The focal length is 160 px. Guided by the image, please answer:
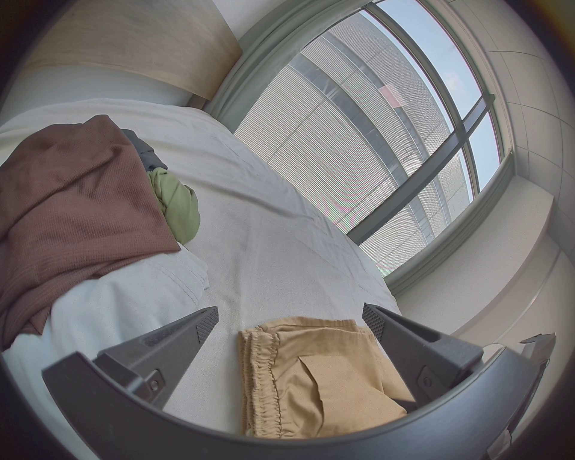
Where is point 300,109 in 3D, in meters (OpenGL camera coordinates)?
(0.093, 0.840, -0.904)

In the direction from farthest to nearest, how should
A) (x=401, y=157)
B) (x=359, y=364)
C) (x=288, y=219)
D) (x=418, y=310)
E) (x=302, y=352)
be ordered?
(x=418, y=310)
(x=401, y=157)
(x=288, y=219)
(x=359, y=364)
(x=302, y=352)

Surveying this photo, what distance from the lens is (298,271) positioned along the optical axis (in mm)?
367

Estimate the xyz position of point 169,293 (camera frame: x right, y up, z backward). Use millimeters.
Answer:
(-112, -59, -120)

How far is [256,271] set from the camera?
0.271m

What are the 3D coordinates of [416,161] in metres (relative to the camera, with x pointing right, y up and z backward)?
(1.156, 0.621, -1.075)

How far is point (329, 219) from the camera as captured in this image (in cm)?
118.6

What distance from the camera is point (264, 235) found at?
1.203 feet

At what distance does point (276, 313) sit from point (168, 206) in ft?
0.740

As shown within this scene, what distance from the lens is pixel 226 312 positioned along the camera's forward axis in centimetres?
18.2

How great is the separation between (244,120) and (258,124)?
101 mm

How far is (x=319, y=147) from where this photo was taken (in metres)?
1.040

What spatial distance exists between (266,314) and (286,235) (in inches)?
9.97

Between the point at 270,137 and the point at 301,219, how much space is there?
725mm

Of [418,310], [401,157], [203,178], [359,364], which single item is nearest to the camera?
[359,364]

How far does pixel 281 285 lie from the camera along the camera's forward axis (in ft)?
0.958

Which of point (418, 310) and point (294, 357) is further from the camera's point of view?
point (418, 310)

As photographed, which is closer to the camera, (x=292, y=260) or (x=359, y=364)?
(x=359, y=364)

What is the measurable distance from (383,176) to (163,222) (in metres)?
1.448

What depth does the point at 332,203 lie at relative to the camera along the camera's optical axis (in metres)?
1.250

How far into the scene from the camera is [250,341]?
0.467ft

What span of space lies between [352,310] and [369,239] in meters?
1.127
